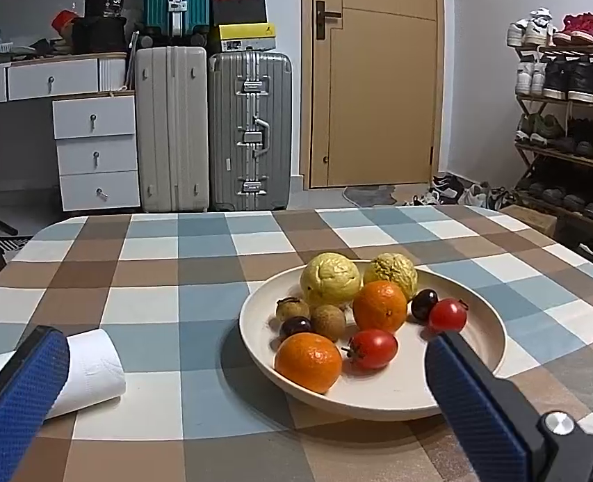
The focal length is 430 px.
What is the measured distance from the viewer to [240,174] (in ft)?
7.25

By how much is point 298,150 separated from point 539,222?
1781 millimetres

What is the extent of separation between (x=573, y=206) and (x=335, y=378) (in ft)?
6.36

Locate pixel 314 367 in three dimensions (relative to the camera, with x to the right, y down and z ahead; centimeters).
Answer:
(1.4, 8.7, 28.7)

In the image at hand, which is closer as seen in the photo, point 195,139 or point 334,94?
point 195,139

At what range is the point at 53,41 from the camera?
195.0 centimetres

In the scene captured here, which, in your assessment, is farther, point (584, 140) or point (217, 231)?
point (584, 140)

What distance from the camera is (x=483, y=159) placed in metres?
2.91

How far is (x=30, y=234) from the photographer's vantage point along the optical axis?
198.2 centimetres

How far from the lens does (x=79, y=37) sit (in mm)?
1837

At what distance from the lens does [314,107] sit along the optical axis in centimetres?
296.3

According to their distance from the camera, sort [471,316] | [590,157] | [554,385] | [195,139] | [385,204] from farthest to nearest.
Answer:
1. [385,204]
2. [195,139]
3. [590,157]
4. [471,316]
5. [554,385]

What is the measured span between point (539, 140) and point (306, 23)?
178.0 cm

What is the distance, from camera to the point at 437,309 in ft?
1.23

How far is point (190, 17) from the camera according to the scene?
199.7 cm

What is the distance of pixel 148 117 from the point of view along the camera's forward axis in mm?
1993

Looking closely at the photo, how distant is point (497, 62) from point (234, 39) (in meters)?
1.88

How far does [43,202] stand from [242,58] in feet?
5.09

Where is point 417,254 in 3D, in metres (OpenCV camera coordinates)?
(0.166, 0.020, 0.571)

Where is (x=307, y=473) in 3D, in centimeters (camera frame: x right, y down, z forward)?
(1.1, 14.5, 23.9)

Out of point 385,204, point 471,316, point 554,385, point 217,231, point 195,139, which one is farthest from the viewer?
point 385,204

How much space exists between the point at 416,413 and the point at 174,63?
2074mm

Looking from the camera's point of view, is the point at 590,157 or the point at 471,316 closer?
the point at 471,316
